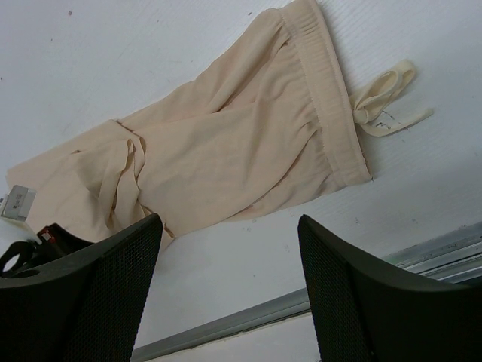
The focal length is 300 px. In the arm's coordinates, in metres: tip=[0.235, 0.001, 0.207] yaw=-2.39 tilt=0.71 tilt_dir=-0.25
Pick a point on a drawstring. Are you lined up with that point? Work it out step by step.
Drawstring: at (369, 102)
Going straight down, the gripper lands at: (307, 154)
Gap right in the image ≈ 0.053 m
Gap up in the image ≈ 0.053 m
Image right, in the arm's axes = (cos(yaw), sin(yaw)) = (cos(-2.39), sin(-2.39)) = (-0.731, -0.683)
Image up, in the arm's axes = (-sin(yaw), cos(yaw)) = (0.683, -0.731)
Move = gap right × image right + gap up × image up = 0.053 × (-0.731, -0.683) + 0.053 × (0.683, -0.731) = (-0.003, -0.075) m
Goal = tip + move = (0.235, 0.001) + (-0.003, -0.075) = (0.232, -0.074) m
Distance to move = √((-0.003)² + (-0.075)²) = 0.075 m
Lined up (within 0.02 m)? 0.075 ≥ 0.02, so no
